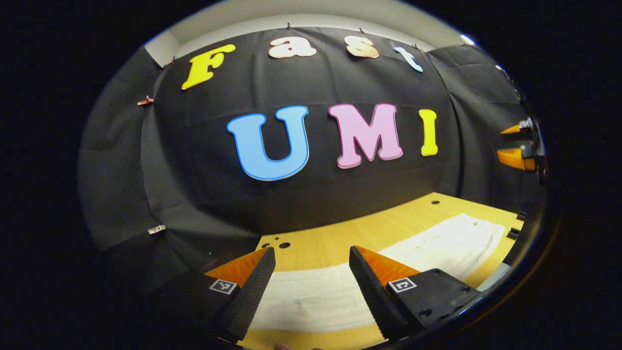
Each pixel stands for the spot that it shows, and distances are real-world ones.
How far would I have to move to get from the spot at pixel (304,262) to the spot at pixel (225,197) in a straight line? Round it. 46cm
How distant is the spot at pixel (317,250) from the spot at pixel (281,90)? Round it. 79cm
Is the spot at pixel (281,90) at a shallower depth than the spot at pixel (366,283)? Nope
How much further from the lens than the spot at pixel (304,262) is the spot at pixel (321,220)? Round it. 23cm
